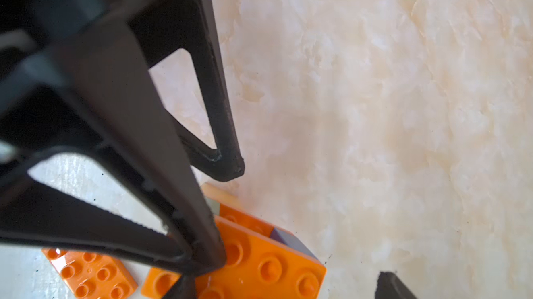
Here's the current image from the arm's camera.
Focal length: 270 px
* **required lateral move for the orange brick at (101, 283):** left
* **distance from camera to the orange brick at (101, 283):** 19.9 centimetres
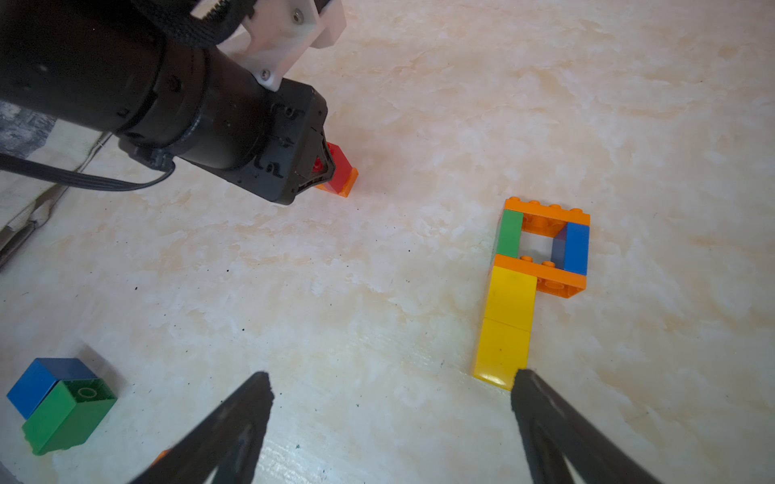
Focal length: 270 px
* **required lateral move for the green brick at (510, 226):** right
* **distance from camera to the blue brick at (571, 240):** 21.1 centimetres
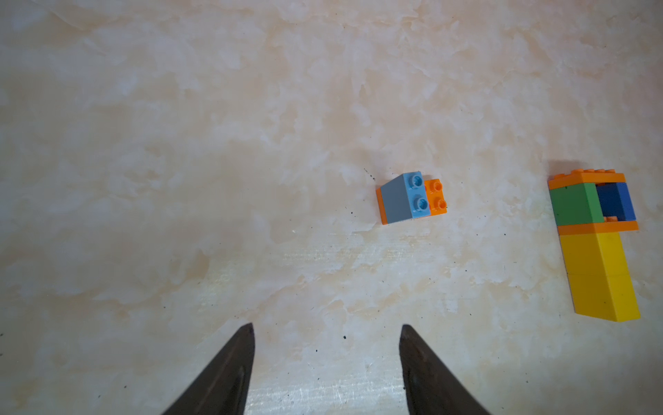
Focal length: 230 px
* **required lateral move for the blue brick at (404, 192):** right
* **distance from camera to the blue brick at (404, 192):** 17.3 centimetres
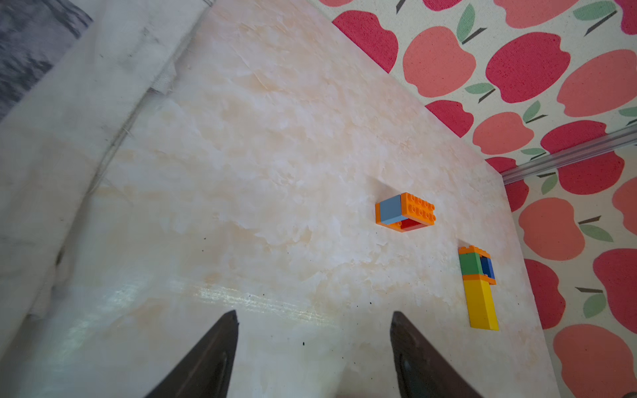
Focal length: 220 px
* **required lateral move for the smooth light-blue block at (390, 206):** right
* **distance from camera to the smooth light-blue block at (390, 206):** 33.7 centimetres
